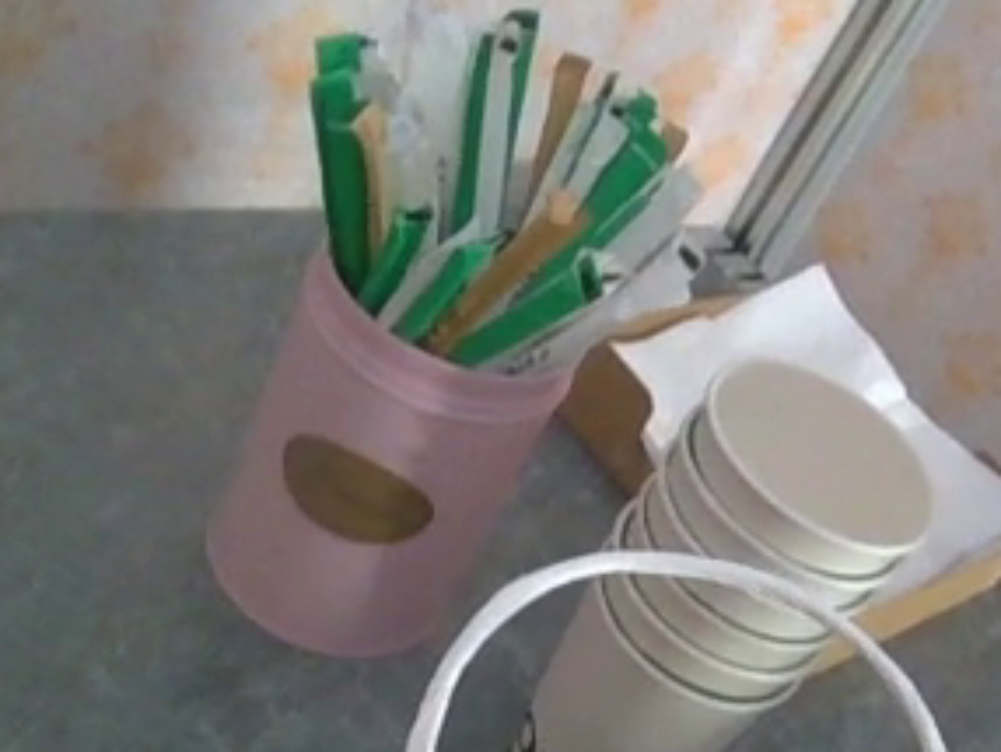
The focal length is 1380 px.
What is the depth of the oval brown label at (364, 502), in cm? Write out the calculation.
Physical size ≈ 5.6 cm
Opposite edges: (284, 462), (422, 531)
Size in pixels = √((422 − 284)² + (531 − 462)²) = 154 px
Distance = focal length × physical size / size in pixels = 1380 × 5.6 / 154 = 50.2 cm
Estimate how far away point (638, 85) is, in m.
0.864
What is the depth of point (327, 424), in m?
0.486
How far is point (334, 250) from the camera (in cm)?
46.7
